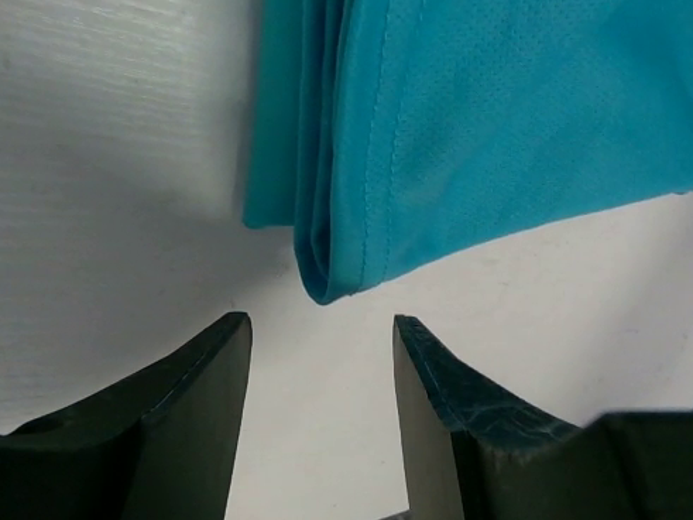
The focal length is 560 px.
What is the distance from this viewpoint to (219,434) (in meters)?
0.116

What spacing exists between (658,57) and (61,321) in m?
0.188

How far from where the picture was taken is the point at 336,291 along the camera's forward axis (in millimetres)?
139

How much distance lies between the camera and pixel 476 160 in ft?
0.457

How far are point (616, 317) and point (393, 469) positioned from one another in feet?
0.566

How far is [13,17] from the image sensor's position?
10.6 cm

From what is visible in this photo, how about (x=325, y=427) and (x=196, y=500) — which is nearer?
(x=196, y=500)

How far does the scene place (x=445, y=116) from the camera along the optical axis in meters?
0.121

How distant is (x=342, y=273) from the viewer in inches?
5.23

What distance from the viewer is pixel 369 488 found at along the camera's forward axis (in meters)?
0.324

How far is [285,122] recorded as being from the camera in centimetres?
14.0

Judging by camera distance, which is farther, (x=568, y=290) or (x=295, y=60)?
(x=568, y=290)

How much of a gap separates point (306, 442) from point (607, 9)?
0.207 metres

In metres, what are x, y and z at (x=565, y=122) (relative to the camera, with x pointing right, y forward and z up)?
(0.059, 0.149, 0.037)

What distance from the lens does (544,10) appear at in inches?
4.68

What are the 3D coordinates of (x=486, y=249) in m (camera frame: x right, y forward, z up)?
(0.059, 0.235, 0.004)

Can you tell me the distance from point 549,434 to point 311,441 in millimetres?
201

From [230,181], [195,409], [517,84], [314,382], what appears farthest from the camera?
[314,382]

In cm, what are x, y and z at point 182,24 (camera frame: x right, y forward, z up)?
(-3.6, 12.2, 5.2)

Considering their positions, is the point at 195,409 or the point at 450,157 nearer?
the point at 195,409

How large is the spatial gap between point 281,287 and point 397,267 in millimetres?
54

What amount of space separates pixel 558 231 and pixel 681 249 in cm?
14.1

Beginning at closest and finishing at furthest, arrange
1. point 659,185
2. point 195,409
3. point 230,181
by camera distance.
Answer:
1. point 195,409
2. point 230,181
3. point 659,185
